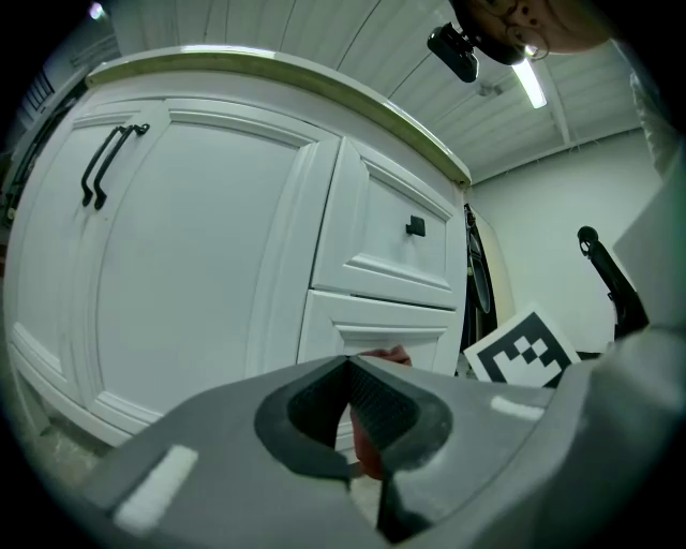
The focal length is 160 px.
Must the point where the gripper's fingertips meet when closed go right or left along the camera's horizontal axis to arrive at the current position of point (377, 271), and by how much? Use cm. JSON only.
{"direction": "right", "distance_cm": 3.7}

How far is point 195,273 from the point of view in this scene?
0.400ft

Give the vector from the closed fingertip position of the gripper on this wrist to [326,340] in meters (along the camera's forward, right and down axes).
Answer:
(0.055, -0.025, 0.018)

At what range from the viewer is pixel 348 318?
0.580 ft

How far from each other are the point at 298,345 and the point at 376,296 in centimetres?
10.8

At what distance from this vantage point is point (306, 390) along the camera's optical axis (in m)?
0.07

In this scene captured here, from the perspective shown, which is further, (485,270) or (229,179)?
(485,270)

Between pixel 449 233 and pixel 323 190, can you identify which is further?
pixel 449 233

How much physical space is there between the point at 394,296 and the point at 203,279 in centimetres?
22.1

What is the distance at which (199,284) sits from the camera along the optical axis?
0.12m

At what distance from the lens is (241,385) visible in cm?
6.2

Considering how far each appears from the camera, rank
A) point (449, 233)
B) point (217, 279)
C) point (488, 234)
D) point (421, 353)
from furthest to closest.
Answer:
1. point (488, 234)
2. point (449, 233)
3. point (421, 353)
4. point (217, 279)

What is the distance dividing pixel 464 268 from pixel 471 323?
4.869 feet

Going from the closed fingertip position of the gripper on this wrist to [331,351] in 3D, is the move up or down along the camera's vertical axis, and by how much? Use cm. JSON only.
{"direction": "down", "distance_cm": 3.1}

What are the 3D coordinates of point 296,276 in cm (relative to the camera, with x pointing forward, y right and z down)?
(16.0, -4.7, 0.2)

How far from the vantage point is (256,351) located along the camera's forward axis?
138 millimetres

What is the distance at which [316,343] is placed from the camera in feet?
0.53

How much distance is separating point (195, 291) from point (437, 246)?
35.4cm

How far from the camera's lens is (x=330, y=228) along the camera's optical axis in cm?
17.9

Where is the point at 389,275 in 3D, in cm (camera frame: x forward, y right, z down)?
(21.0, 6.3, 0.1)

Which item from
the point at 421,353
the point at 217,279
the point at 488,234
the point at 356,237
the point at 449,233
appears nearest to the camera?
the point at 217,279

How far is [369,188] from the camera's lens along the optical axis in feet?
0.69

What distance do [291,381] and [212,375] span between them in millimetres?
119

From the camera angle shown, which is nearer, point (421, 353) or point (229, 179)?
point (229, 179)

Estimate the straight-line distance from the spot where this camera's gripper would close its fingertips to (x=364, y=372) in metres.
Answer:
0.02

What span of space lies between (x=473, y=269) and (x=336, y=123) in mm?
1209

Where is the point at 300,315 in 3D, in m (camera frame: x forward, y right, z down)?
(0.158, -0.043, 0.043)
